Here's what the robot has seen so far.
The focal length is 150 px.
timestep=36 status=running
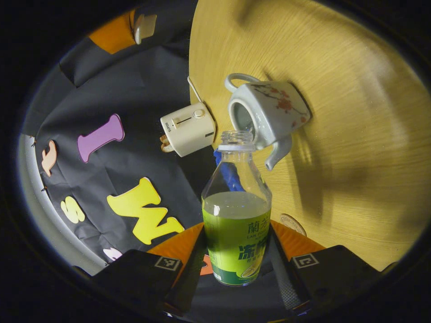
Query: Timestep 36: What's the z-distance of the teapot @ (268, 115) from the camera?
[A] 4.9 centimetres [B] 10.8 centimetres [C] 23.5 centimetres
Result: [B] 10.8 centimetres
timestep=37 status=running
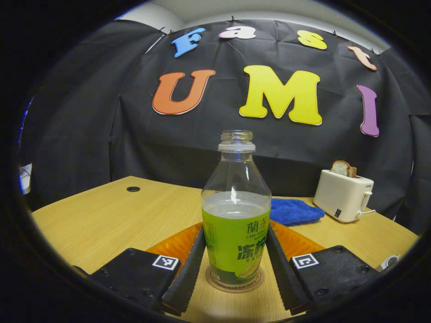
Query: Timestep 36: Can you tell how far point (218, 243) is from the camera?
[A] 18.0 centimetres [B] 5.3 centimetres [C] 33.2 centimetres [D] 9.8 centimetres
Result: [D] 9.8 centimetres
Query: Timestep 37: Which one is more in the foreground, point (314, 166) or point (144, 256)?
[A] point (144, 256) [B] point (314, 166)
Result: [A] point (144, 256)
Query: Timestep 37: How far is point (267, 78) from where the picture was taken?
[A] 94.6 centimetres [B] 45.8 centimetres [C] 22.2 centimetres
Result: [B] 45.8 centimetres
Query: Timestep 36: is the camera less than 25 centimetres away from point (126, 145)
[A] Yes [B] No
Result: [B] No
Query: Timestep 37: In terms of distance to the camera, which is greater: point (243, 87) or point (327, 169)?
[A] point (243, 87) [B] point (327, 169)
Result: [A] point (243, 87)
